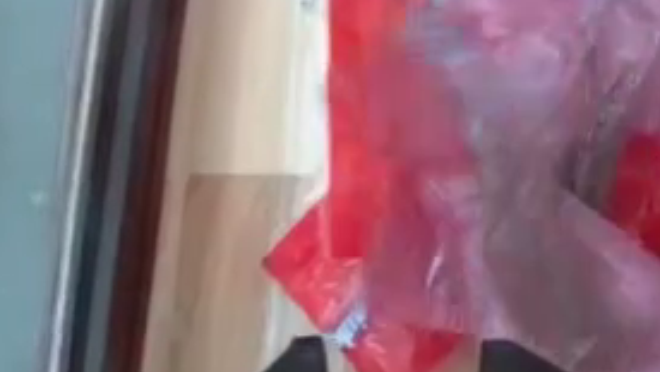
Can you estimate how far point (274, 133) is from the blurred red sweet seen at (546, 157)?

8.5 cm

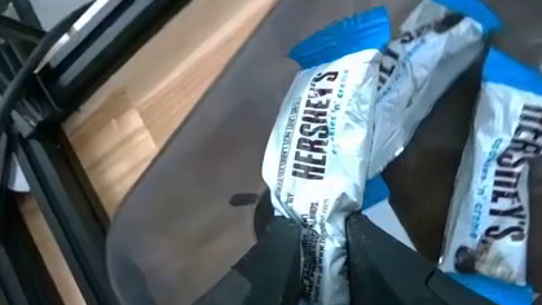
Can you estimate how far point (290, 21) is from the blue-and-white bar seen at (321, 163)?

11.3 cm

